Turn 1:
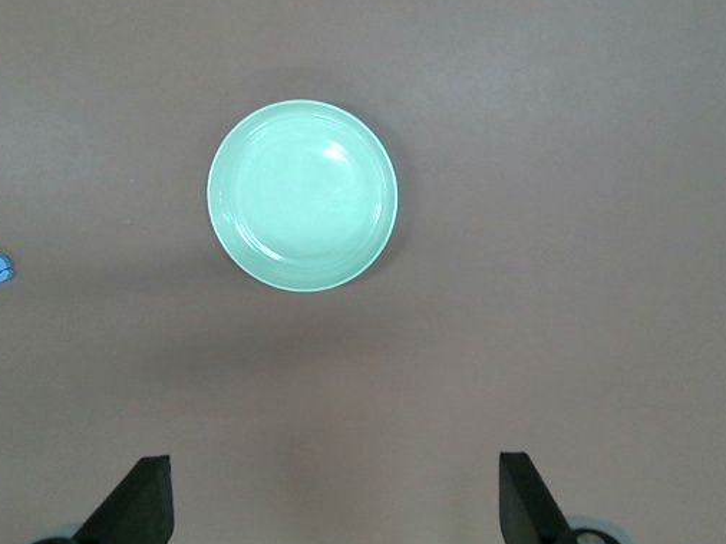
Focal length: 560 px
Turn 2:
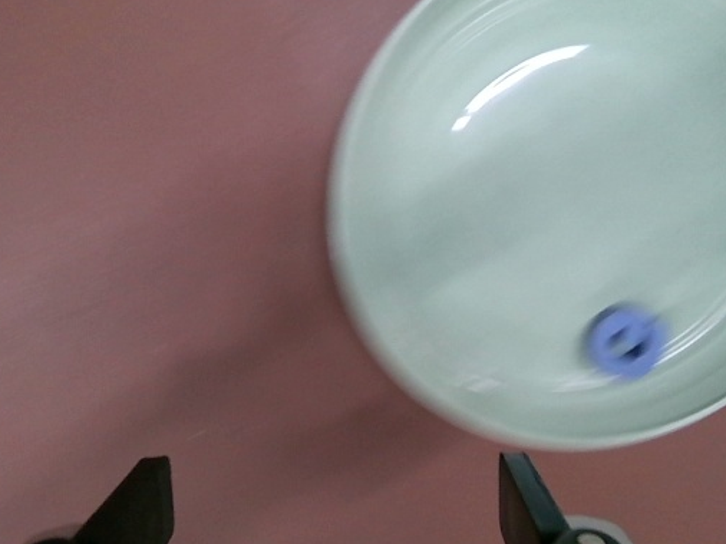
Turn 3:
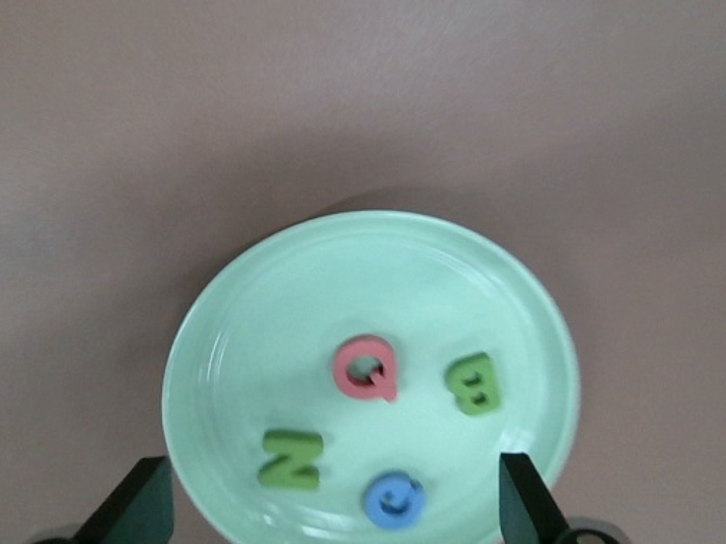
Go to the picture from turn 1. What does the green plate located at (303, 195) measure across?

~19.9 centimeters

